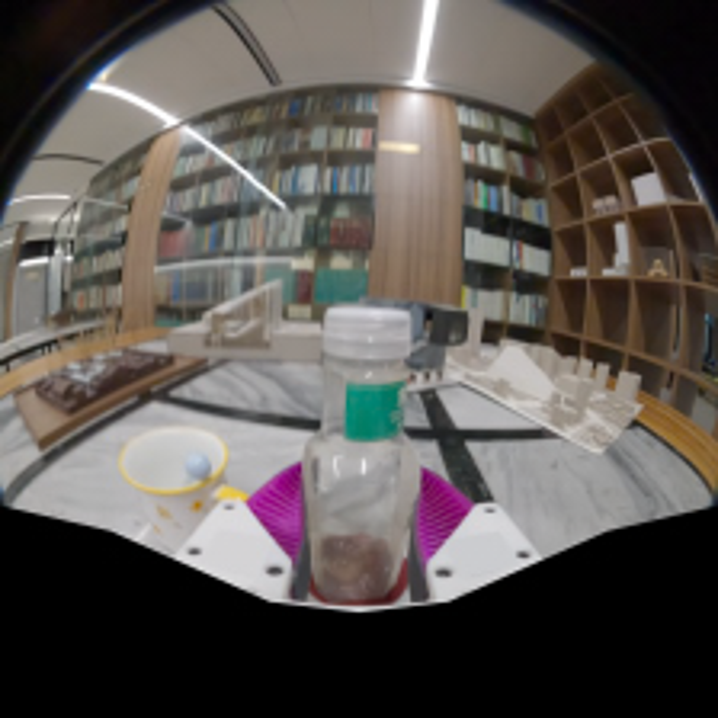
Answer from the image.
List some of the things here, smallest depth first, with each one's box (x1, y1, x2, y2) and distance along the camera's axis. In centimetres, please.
1. light blue ball: [186, 452, 212, 481], 15.5 cm
2. white cup: [119, 426, 228, 551], 18.7 cm
3. white architectural model: [446, 340, 641, 452], 50.3 cm
4. white architectural model: [167, 279, 321, 362], 83.2 cm
5. wooden bookshelf: [455, 99, 574, 343], 186.7 cm
6. book: [311, 125, 330, 151], 193.7 cm
7. wooden bookshelf: [154, 87, 378, 327], 197.5 cm
8. book: [301, 215, 317, 247], 218.6 cm
9. book: [295, 269, 314, 305], 228.3 cm

